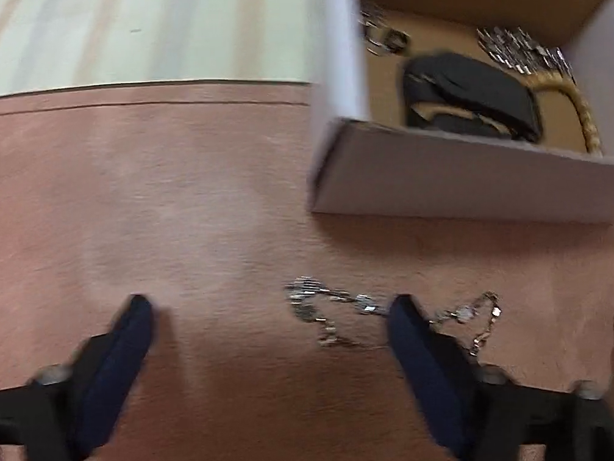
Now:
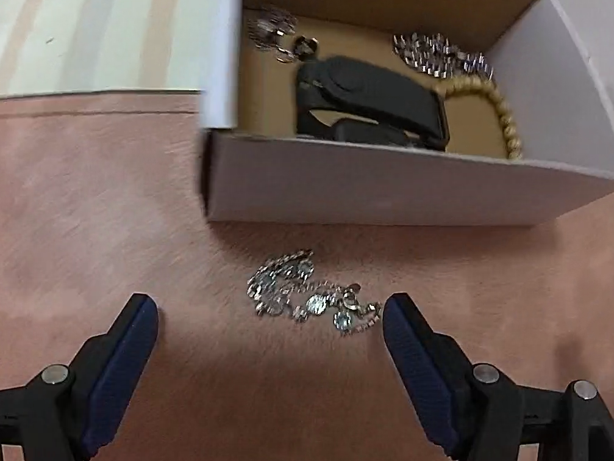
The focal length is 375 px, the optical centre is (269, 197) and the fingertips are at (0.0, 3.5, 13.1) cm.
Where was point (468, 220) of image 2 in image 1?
[555, 216]
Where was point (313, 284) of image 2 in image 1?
[411, 277]
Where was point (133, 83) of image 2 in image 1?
[228, 73]
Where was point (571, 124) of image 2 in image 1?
out of view
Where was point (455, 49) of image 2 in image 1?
[535, 44]
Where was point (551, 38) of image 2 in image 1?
out of view
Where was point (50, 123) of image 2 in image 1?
[142, 112]
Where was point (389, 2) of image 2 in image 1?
out of view
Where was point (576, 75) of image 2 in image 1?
out of view
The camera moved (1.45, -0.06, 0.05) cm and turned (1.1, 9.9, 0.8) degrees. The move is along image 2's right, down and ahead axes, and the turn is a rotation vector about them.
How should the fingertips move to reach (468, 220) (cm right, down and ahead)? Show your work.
Match in image 1: (555, 216)
Lens distortion: too large to triangulate
Depth by eye ≈ 15.1 cm
Right of the camera ≈ 8.9 cm
Down from the camera ≈ 1.0 cm
From the fingertips = (right, down, depth) − fingertips = (8.9, 1.0, 15.1) − (0.0, 3.5, 13.1) = (8.9, -2.5, 2.0) cm
Between the fingers? no
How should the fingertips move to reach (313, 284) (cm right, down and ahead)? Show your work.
Match in image 1: (411, 277)
Lens distortion: too large to triangulate
Depth by eye ≈ 14.2 cm
Right of the camera = (x − centre x) × depth / focal length = (313 − 269) × 14.2 / 375 = 1.7 cm
Down from the camera = (y − centre y) × depth / focal length = (284 − 197) × 14.2 / 375 = 3.3 cm
From the fingertips = (right, down, depth) − fingertips = (1.7, 3.3, 14.2) − (0.0, 3.5, 13.1) = (1.7, -0.2, 1.1) cm
Between the fingers? maybe
